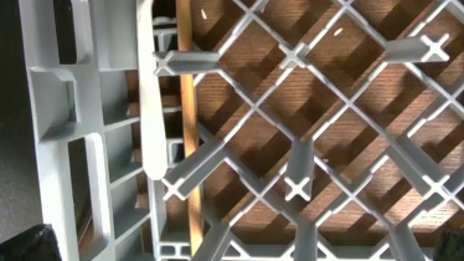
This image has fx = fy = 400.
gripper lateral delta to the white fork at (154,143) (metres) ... 0.056 left
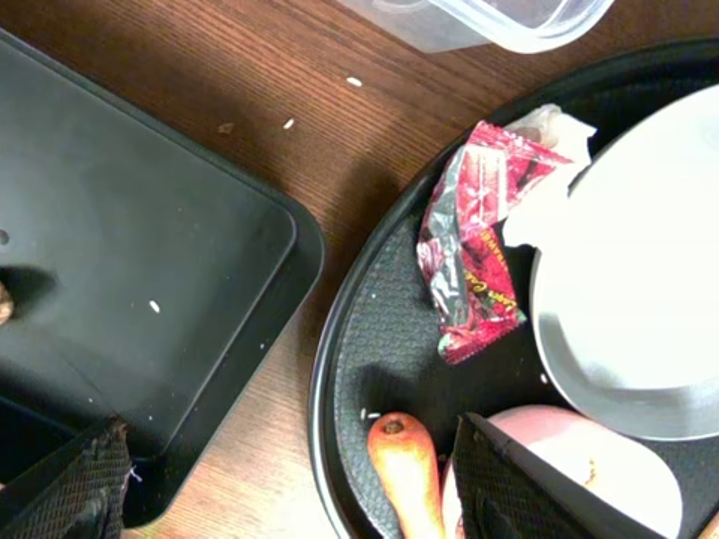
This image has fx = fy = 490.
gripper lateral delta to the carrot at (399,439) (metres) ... 0.053 right
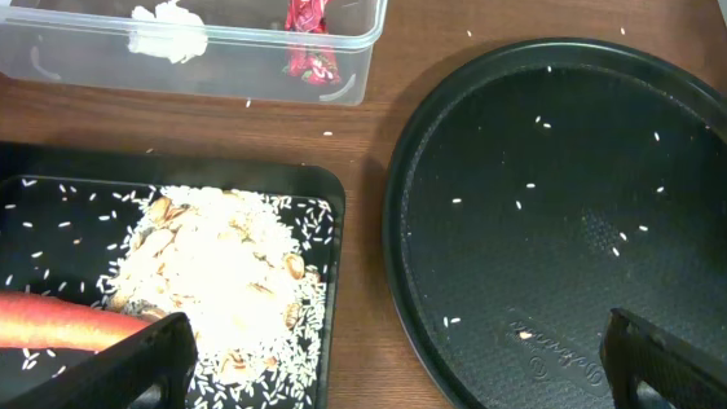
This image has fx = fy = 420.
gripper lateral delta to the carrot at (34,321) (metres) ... 0.222 left
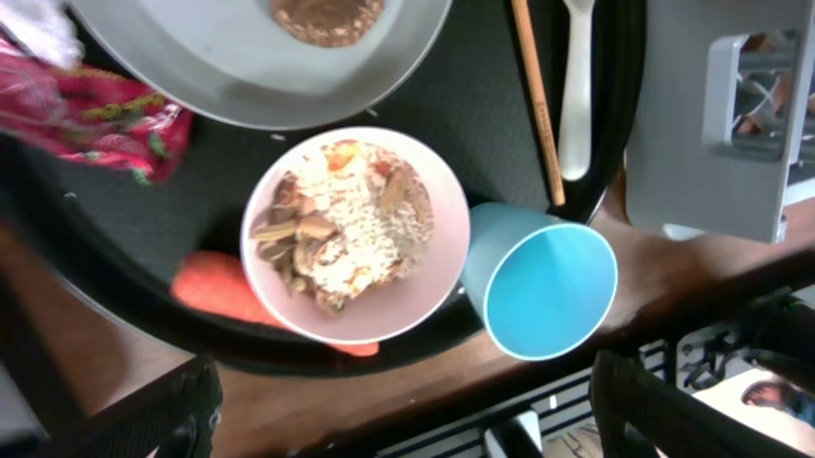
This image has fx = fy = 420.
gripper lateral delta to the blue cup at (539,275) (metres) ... 0.084 right
